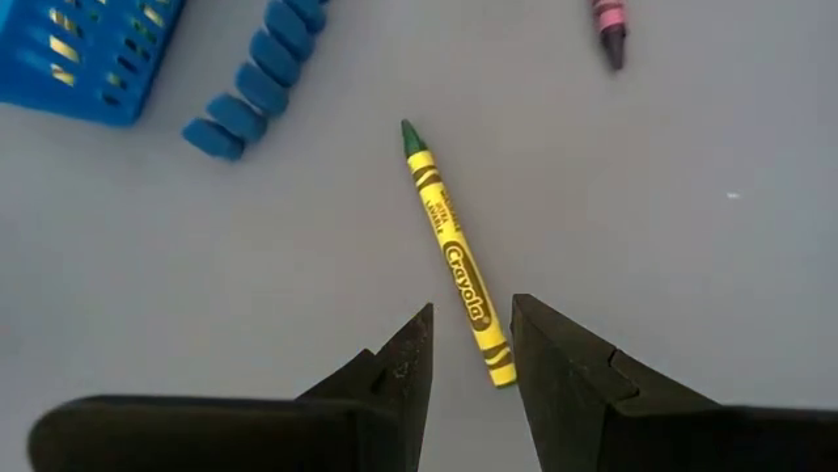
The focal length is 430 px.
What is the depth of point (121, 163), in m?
0.166
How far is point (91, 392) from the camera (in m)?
0.157
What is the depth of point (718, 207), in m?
0.132
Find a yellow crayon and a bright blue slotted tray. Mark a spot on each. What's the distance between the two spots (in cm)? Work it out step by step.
Yellow crayon: pixel (492, 345), depth ≈ 13.4 cm
Bright blue slotted tray: pixel (83, 46), depth ≈ 13.3 cm
Difference across the image ≈ 16.0 cm
Depth difference = 13.4 − 13.3 = 0.1 cm
Straight-line distance = √(difference across the image² + depth difference²) = √(16.0² + 0.1²) = 16.0 cm
